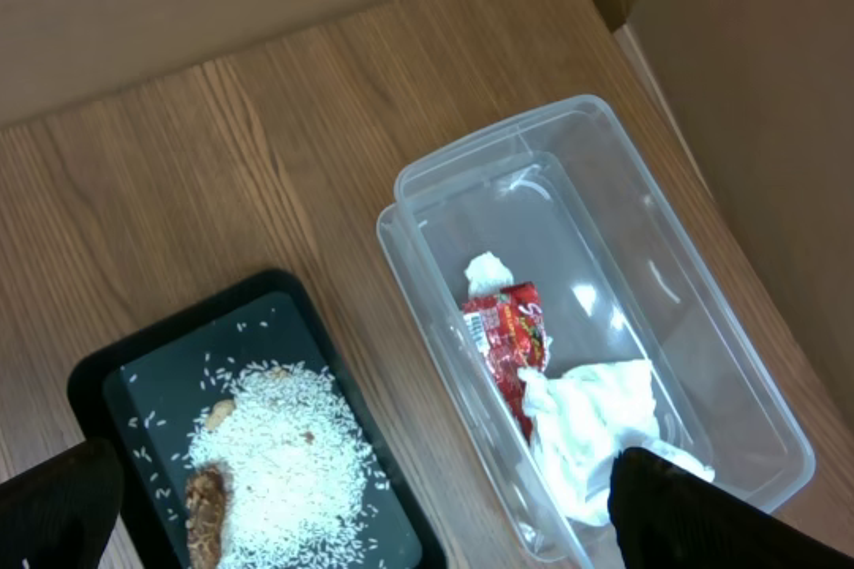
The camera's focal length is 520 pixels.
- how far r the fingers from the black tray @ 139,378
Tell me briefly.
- The Euclidean distance from the gripper fingertips to the black tray @ 139,378 is 355 millimetres.
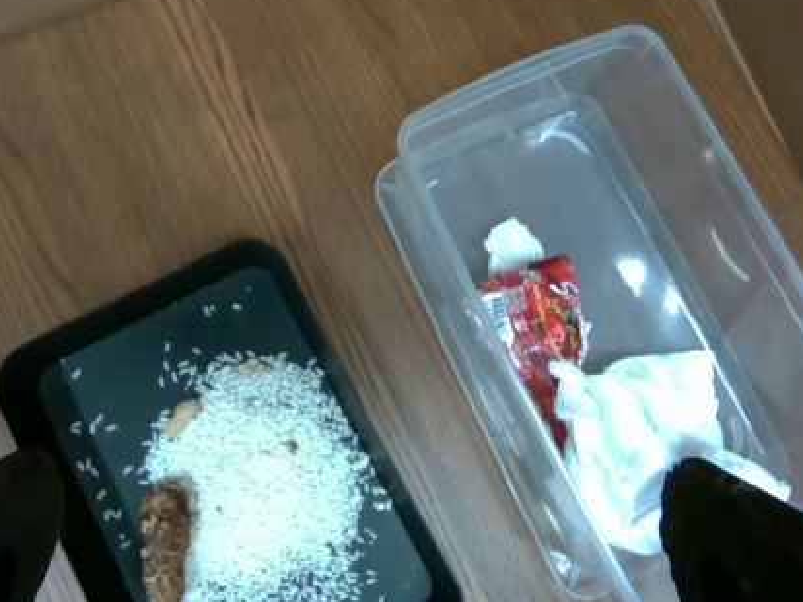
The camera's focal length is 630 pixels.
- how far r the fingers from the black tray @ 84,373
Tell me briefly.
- The Euclidean distance from the gripper fingertips to the black tray @ 84,373 is 359 millimetres.
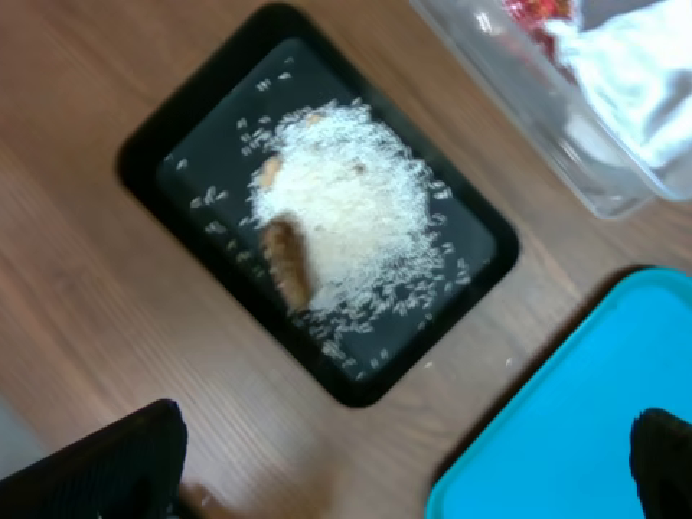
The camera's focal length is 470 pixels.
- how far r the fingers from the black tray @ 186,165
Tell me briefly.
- The Euclidean distance from the gripper fingertips to the black tray @ 186,165 is 354 millimetres.
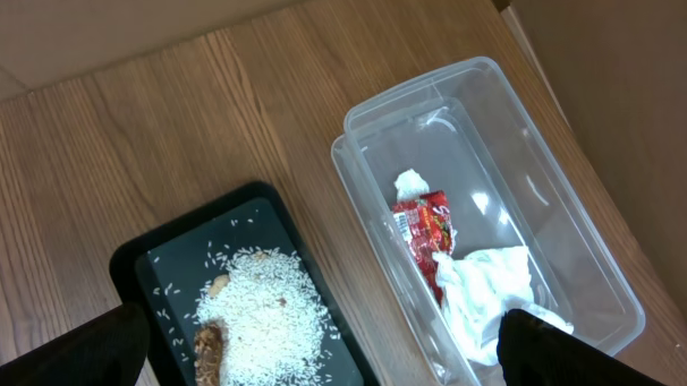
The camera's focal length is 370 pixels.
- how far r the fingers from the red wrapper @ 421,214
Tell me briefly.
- The Euclidean distance from the gripper fingertips to the red wrapper @ 421,214 is 331 millimetres.
